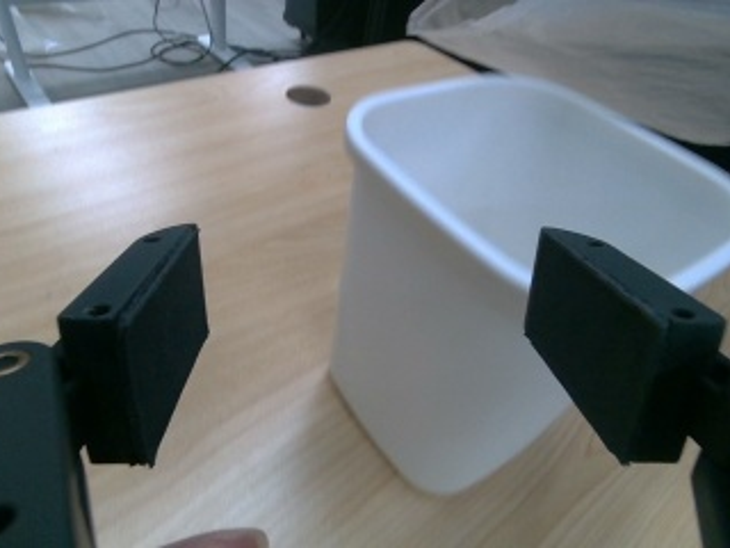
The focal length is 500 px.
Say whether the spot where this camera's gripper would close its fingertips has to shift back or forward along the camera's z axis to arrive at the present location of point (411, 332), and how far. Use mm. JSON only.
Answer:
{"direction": "forward", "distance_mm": 80}

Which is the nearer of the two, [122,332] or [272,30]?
[122,332]

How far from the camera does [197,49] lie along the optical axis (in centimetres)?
195.3

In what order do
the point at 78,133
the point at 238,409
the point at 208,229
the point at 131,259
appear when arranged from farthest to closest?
the point at 78,133 > the point at 208,229 > the point at 238,409 > the point at 131,259

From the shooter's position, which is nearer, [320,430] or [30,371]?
[30,371]

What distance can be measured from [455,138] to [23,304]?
261 millimetres

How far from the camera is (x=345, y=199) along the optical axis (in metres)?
0.407

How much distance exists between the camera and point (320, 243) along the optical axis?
364 mm

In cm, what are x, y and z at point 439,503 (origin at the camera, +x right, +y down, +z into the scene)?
(3.6, 11.2, 24.3)

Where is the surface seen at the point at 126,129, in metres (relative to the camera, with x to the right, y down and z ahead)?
(-0.212, -0.129, 0.429)

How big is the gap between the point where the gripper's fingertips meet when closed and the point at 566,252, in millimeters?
41

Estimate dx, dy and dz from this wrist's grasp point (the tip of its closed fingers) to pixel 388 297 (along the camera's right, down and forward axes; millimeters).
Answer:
(10, 14, 83)

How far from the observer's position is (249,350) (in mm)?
287

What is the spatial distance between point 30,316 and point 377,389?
20.7cm

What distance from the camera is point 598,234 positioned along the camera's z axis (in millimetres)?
237

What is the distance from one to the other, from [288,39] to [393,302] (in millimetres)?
2237

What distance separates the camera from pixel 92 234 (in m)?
0.331

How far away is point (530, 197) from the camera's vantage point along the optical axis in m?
0.258

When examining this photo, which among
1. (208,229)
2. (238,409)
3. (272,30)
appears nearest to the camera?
(238,409)

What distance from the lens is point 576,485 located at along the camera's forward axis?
263 mm

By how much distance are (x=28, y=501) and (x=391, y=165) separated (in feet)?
0.430

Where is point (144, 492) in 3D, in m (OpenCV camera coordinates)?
(-0.101, 0.100, 0.222)

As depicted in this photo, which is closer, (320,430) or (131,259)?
(131,259)

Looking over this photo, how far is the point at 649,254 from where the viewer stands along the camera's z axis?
216 millimetres

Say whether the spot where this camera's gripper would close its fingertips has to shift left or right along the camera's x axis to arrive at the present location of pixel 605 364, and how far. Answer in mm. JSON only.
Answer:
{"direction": "right", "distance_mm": 40}

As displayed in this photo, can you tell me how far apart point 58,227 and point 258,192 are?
146mm

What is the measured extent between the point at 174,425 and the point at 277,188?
217mm
